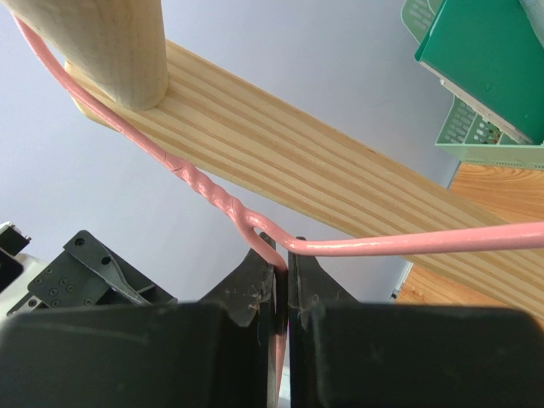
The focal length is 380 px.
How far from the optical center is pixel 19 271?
31.0 centimetres

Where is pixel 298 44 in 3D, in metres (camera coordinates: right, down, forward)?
(0.054, -0.316, 0.738)

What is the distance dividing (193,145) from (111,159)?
1.954 ft

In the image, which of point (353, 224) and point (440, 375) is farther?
point (353, 224)

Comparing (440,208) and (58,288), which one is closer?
(440,208)

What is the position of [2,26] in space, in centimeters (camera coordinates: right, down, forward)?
(-45.3, -29.9, 64.0)

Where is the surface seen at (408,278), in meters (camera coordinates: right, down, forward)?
(0.294, 0.160, 0.793)

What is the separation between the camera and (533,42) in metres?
0.48

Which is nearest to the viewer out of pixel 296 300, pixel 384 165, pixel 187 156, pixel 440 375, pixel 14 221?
pixel 440 375

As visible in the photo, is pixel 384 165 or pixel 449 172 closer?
pixel 384 165

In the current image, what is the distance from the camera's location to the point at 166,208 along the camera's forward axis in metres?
0.74

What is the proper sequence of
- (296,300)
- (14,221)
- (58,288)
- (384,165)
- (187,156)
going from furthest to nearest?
1. (14,221)
2. (58,288)
3. (384,165)
4. (187,156)
5. (296,300)

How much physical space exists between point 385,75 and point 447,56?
342mm

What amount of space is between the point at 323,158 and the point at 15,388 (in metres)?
0.17

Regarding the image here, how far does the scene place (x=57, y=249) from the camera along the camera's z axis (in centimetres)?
71.4

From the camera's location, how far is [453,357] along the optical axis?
3.1 centimetres

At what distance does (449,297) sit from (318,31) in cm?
56.9

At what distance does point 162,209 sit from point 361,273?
0.46 meters

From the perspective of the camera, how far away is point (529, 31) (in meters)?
0.47

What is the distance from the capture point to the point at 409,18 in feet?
2.21

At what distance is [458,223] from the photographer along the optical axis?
21.5 centimetres

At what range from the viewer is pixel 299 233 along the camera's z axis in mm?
807

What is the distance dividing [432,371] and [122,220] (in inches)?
29.88
